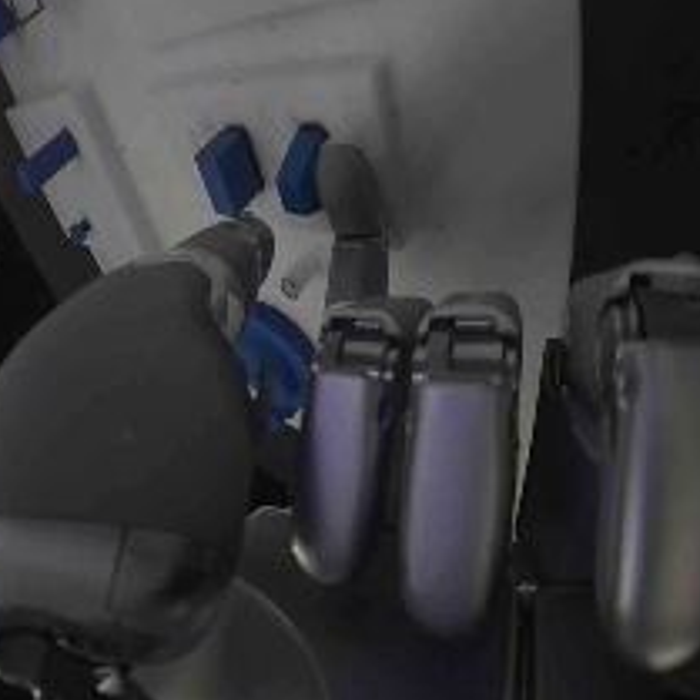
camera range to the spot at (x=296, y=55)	0.13 m
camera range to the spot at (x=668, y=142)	0.09 m
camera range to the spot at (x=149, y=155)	0.21 m
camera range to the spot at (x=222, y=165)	0.15 m
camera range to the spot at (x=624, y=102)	0.09 m
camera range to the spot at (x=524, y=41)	0.09 m
